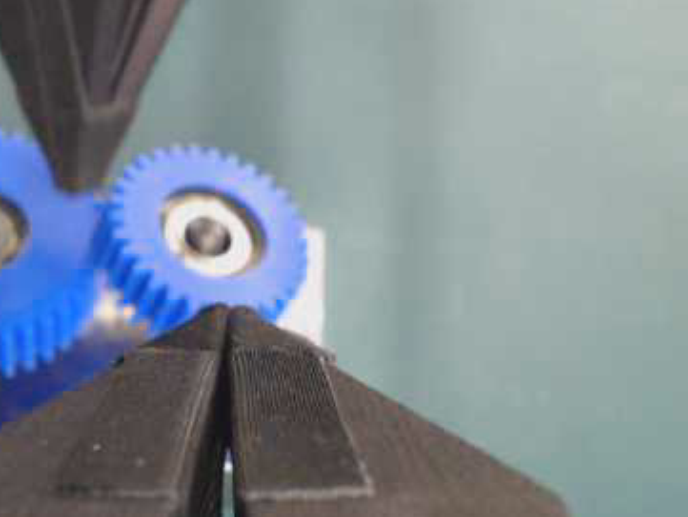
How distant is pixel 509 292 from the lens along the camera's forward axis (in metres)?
0.458

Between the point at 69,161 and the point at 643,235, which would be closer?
the point at 69,161

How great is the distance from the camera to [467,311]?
449mm

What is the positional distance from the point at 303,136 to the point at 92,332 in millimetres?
139

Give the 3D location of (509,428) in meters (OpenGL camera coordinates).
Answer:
(0.057, -0.058, -0.421)

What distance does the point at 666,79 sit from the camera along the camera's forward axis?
54.9 centimetres

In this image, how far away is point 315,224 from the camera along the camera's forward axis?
46.3 cm

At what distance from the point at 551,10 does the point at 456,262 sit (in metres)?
0.162

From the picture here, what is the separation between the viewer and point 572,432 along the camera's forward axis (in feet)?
1.393

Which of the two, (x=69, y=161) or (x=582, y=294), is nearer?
(x=69, y=161)

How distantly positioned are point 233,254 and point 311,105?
0.553 feet

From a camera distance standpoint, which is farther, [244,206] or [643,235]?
[643,235]

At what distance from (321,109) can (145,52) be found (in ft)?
0.653

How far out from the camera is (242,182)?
0.359 meters

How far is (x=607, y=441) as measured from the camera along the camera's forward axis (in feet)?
1.391

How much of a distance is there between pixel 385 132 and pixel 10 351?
0.206 meters

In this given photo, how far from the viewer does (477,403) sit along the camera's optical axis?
424 mm

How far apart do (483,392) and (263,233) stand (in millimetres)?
119

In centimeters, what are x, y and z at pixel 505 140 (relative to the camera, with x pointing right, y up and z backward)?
(6.7, 4.9, -50.8)

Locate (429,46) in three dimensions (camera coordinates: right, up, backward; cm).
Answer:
(3.7, 9.2, -53.6)

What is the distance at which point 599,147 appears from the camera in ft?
1.686
